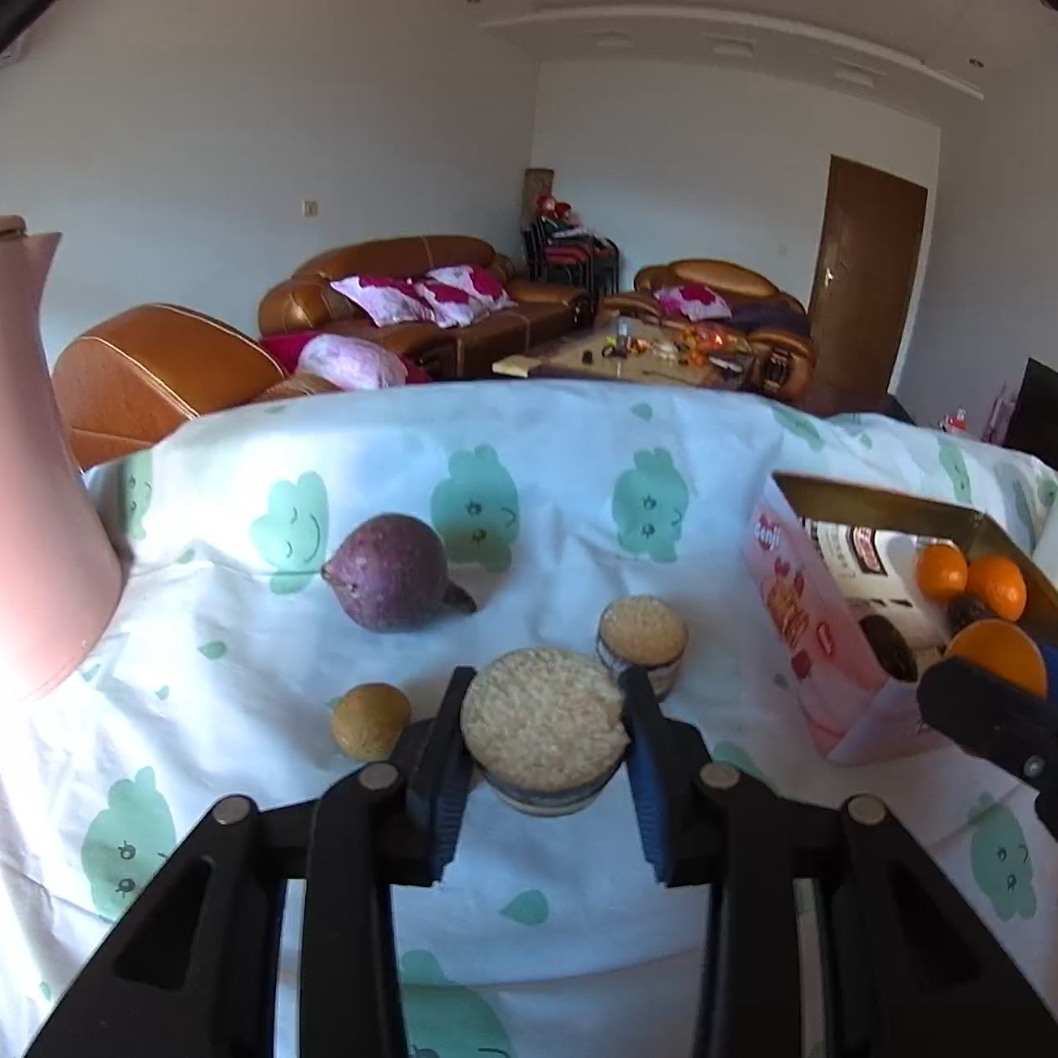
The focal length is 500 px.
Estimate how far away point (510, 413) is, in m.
0.254
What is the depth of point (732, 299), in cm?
320.1
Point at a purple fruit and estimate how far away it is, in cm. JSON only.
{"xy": [389, 574], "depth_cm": 17.6}
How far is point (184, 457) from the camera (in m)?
0.217
